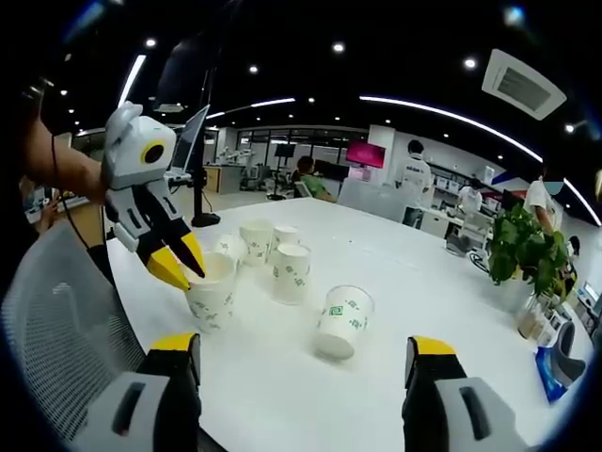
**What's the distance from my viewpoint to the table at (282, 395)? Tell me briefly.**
The range from the camera to the table at (282, 395) is 16.3 cm.

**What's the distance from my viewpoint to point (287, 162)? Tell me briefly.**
The range from the camera to point (287, 162) is 500.0 cm.

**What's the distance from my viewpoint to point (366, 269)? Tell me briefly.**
The range from the camera to point (366, 269) is 47.1 cm.

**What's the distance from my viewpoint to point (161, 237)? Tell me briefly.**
The range from the camera to point (161, 237) is 17.8 cm.

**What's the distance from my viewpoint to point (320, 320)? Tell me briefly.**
The range from the camera to point (320, 320) is 23.4 cm.

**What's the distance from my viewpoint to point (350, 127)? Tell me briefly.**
The range from the camera to point (350, 127) is 462.6 cm.

